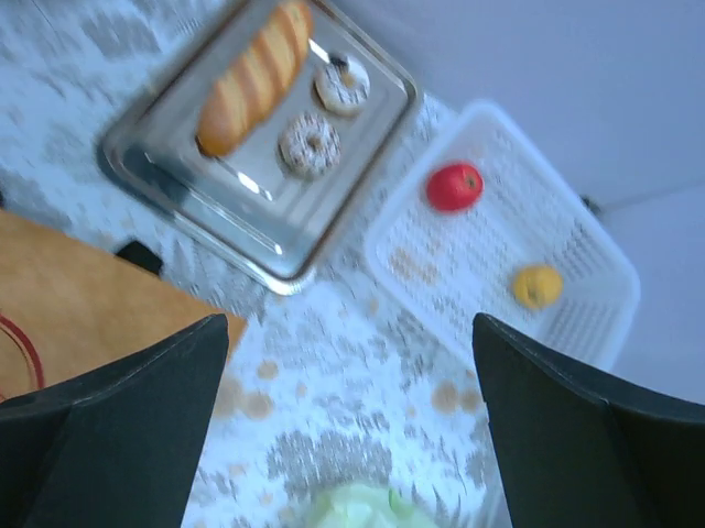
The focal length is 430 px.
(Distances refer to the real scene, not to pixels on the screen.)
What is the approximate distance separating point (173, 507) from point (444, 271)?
1.636ft

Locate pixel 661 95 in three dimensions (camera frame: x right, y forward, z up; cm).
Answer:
(35.7, 49.5, 20.1)

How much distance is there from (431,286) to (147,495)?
1.618 ft

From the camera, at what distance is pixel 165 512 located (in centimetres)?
10.1

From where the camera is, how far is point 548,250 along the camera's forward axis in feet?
2.029

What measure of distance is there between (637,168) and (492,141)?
247 mm

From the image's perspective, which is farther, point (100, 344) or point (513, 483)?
point (100, 344)

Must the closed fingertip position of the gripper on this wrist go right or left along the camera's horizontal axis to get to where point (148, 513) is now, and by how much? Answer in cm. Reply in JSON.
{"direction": "left", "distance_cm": 4.3}

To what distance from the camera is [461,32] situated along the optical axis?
526 millimetres

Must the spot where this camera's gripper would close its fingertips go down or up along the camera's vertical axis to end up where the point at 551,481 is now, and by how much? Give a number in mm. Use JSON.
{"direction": "down", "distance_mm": 25}

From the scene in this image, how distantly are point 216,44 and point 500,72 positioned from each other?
352 mm

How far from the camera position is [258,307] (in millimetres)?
474

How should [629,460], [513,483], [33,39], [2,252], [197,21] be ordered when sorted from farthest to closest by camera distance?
[197,21] → [33,39] → [2,252] → [513,483] → [629,460]

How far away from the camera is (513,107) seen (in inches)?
23.63

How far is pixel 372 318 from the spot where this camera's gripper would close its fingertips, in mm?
383

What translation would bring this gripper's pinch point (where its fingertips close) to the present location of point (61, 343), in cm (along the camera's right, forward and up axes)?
(-23.6, 20.0, -4.2)

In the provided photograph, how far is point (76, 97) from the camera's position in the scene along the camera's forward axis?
1.400 feet

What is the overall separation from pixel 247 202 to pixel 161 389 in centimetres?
40.5

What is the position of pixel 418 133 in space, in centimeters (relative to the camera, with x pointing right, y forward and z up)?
(8.8, 58.5, 18.3)

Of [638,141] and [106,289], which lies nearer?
[106,289]

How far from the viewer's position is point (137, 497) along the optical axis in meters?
0.088

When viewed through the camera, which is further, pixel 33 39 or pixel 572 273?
pixel 572 273

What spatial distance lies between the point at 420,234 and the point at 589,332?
0.264 meters

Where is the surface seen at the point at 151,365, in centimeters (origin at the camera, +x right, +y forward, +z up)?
(-4.5, 9.6, -2.2)

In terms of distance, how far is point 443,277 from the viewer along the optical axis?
571mm

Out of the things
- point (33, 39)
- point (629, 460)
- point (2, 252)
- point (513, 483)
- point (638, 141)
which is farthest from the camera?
point (638, 141)

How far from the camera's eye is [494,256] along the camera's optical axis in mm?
608
